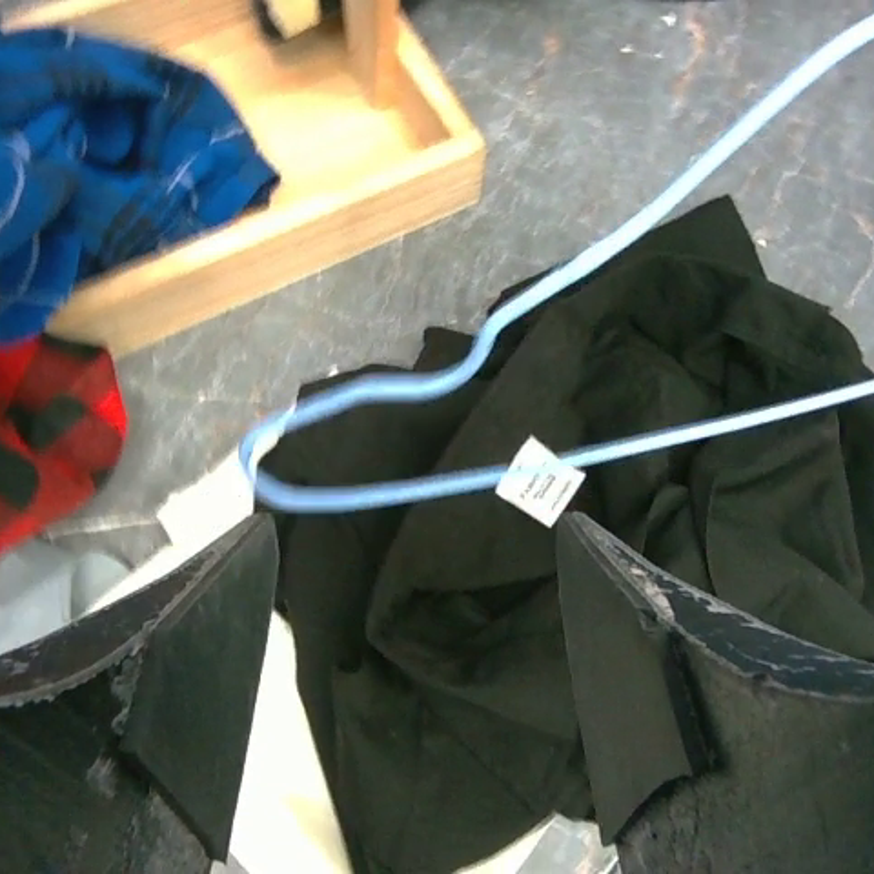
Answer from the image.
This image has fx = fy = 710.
Q1. Does the end effector have to travel left to line up with the white label? Yes or no?
A1. no

Q2. How far do I need to slide sideways to line up with the black fabric at (816, 519)?
A2. 19.2 centimeters to the right

Q3. The white label — how far ahead of the fingertips along the approach axis?
A3. 11.5 centimeters

